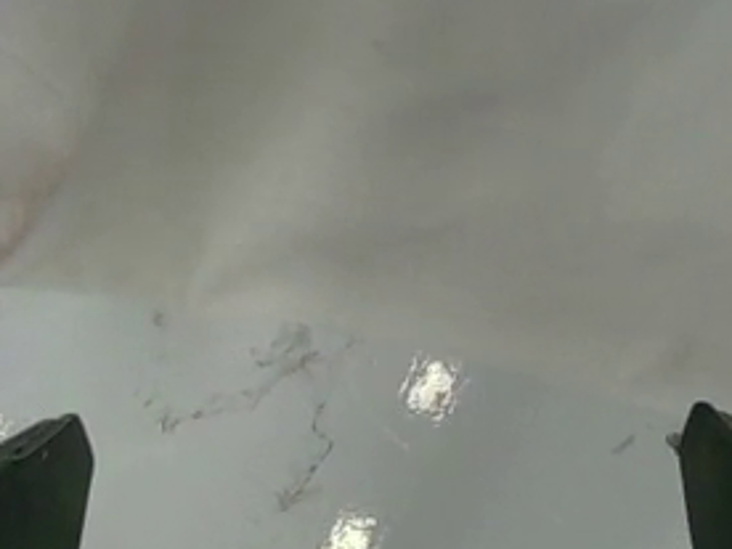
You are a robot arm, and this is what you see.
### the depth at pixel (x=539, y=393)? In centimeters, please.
It's 21 centimeters away.

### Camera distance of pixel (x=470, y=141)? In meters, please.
Around 0.18 meters.

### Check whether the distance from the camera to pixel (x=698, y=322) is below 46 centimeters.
Yes.

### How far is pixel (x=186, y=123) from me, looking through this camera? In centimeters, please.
18 centimeters, roughly.

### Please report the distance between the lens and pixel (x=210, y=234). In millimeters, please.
About 190 millimeters from the camera.

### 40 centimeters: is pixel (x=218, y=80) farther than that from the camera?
No.

